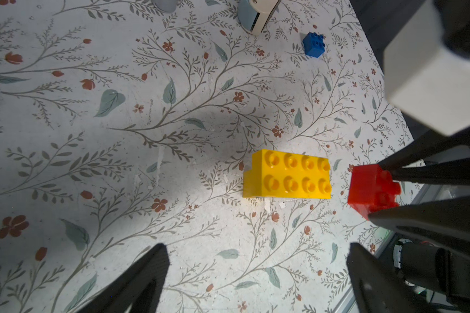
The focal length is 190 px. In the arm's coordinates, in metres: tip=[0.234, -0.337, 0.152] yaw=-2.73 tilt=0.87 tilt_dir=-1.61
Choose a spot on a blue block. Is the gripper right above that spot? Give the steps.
Blue block: at (313, 40)
Where the gripper would land: (201, 227)
Error right in the image ≈ 0.173 m
Error up in the image ≈ 0.293 m
Image right, in the arm's axes = (cos(yaw), sin(yaw)) = (cos(-2.73), sin(-2.73)) = (-0.916, -0.400)
Image up, in the arm's axes = (-sin(yaw), cos(yaw)) = (0.400, -0.916)
Move = error right × image right + error up × image up = 0.173 × (-0.916, -0.400) + 0.293 × (0.400, -0.916) = (-0.041, -0.338) m
New position = tip + move = (0.234, -0.337) + (-0.041, -0.338) = (0.193, -0.675) m
Length of the move = √((-0.041)² + (-0.338)²) = 0.340 m
Lined up (within 0.02 m)? 0.340 ≥ 0.02, so no
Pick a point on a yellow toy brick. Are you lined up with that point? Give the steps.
Yellow toy brick: at (283, 174)
Where the gripper would land: (201, 227)
Error right in the image ≈ 0.032 m
Error up in the image ≈ 0.041 m
Image right, in the arm's axes = (cos(yaw), sin(yaw)) = (cos(-2.73), sin(-2.73)) = (-0.916, -0.400)
Image up, in the arm's axes = (-sin(yaw), cos(yaw)) = (0.400, -0.916)
Move = error right × image right + error up × image up = 0.032 × (-0.916, -0.400) + 0.041 × (0.400, -0.916) = (-0.013, -0.050) m
New position = tip + move = (0.234, -0.337) + (-0.013, -0.050) = (0.221, -0.387) m
Length of the move = √((-0.013)² + (-0.050)²) = 0.052 m
Lined up (within 0.02 m)? 0.052 ≥ 0.02, so no
